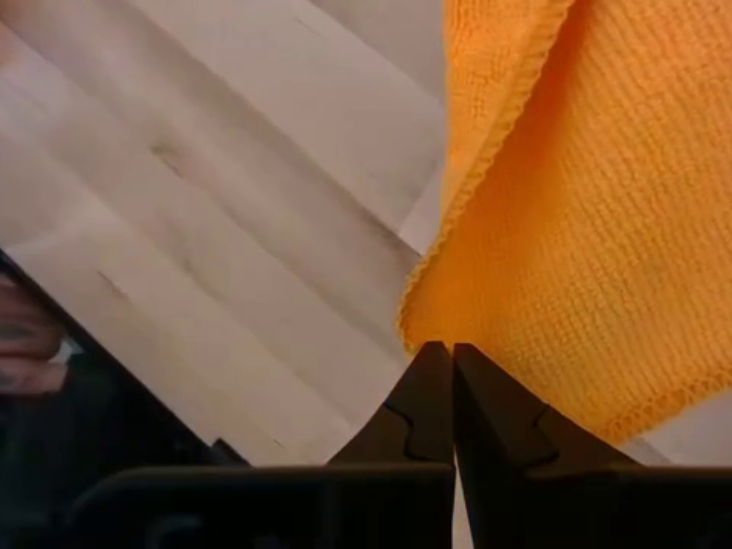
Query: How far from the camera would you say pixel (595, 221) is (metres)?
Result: It's about 0.12 m away.
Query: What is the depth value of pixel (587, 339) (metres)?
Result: 0.12 m.
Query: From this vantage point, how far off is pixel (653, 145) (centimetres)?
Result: Approximately 11 cm.
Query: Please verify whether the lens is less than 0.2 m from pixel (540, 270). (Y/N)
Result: Y
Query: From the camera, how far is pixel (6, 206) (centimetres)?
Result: 30 cm from the camera.
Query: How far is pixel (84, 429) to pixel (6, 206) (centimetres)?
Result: 14 cm or so.
